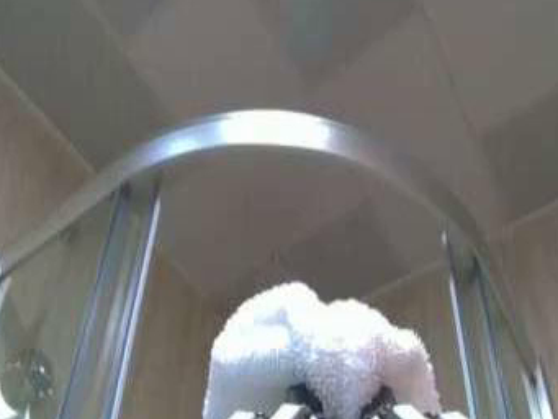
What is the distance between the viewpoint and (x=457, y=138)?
127.5 centimetres

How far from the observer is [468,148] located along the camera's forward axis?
50.59 inches

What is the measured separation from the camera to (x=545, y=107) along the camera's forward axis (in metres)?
1.199

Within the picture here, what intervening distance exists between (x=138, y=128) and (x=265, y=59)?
374 mm

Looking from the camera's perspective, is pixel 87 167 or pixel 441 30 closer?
pixel 441 30

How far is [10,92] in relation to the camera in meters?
1.387

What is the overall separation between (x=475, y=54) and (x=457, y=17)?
0.084 metres

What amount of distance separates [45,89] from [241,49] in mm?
514

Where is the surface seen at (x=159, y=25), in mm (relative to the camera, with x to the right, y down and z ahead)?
(-268, -312, 1230)

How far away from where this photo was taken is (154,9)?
1.209 meters

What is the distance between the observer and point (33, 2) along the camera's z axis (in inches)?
48.98

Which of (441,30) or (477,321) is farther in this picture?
(441,30)

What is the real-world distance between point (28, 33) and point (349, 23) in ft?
2.456

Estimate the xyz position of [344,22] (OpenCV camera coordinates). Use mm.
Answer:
(145, -306, 1164)

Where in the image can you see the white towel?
(315, 339)

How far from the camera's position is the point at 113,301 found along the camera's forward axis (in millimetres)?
783

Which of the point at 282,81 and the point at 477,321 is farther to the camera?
the point at 282,81

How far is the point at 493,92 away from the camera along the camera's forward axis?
120.0 centimetres
